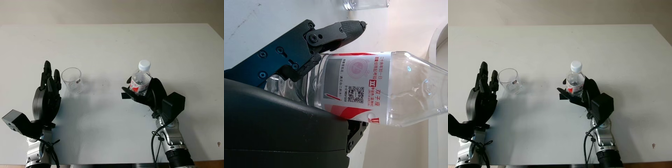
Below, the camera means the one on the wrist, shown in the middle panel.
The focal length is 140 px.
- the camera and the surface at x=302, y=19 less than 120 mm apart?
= No
